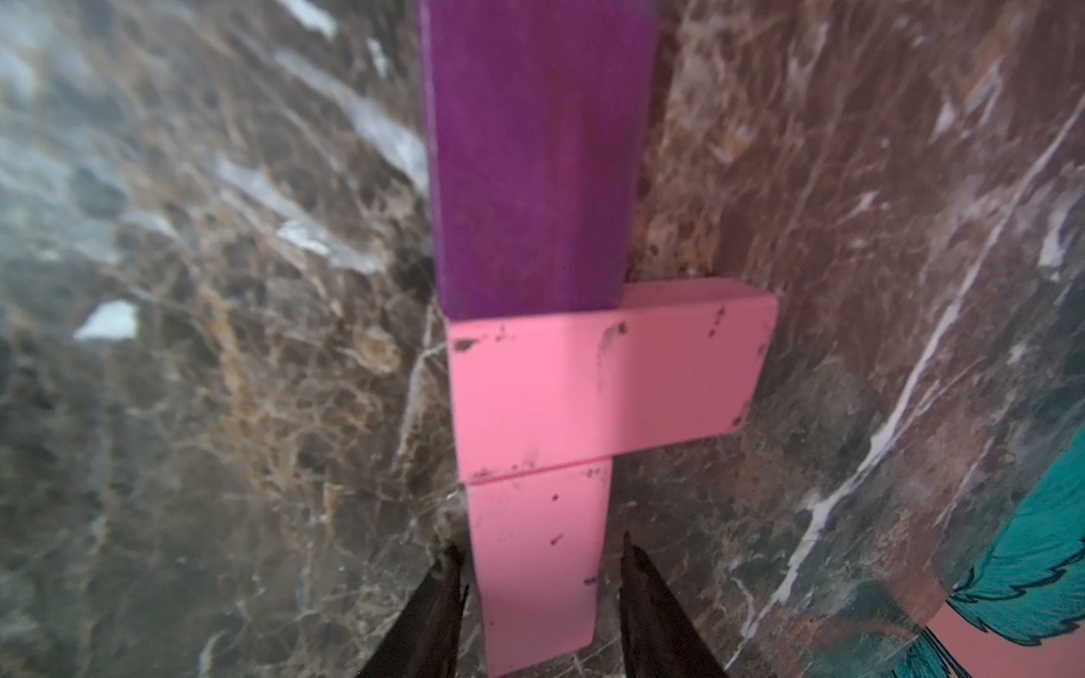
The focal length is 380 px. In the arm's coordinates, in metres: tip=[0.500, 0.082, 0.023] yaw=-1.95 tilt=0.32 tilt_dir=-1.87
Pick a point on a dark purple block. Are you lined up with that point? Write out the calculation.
Dark purple block: pixel (537, 69)
Where the gripper would land: (540, 565)
Error right in the image: about -0.004 m
Error up in the image: about 0.095 m
Image right, in the arm's axes = (cos(yaw), sin(yaw)) = (cos(-1.95), sin(-1.95)) = (-0.370, -0.929)
Image up, in the arm's axes = (-sin(yaw), cos(yaw)) = (0.929, -0.370)
Move = error right * image right + error up * image up = -0.004 * (-0.370, -0.929) + 0.095 * (0.929, -0.370) = (0.090, -0.031) m
Goal = tip + move = (0.500, 0.082) + (0.090, -0.031) = (0.590, 0.051) m
Distance to move = sqrt(0.090^2 + (-0.031)^2) = 0.095 m
Lined up (within 0.02 m)? 0.095 >= 0.02, so no
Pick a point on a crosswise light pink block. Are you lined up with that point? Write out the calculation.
Crosswise light pink block: pixel (574, 389)
Where the gripper would land: (540, 565)
Error right in the image: about 0.003 m
Error up in the image: about 0.052 m
Image right, in the arm's axes = (cos(yaw), sin(yaw)) = (cos(-1.95), sin(-1.95)) = (-0.370, -0.929)
Image up, in the arm's axes = (-sin(yaw), cos(yaw)) = (0.929, -0.370)
Move = error right * image right + error up * image up = 0.003 * (-0.370, -0.929) + 0.052 * (0.929, -0.370) = (0.047, -0.022) m
Goal = tip + move = (0.500, 0.082) + (0.047, -0.022) = (0.547, 0.060) m
Distance to move = sqrt(0.047^2 + (-0.022)^2) = 0.052 m
Lined up (within 0.02 m)? 0.052 >= 0.02, so no
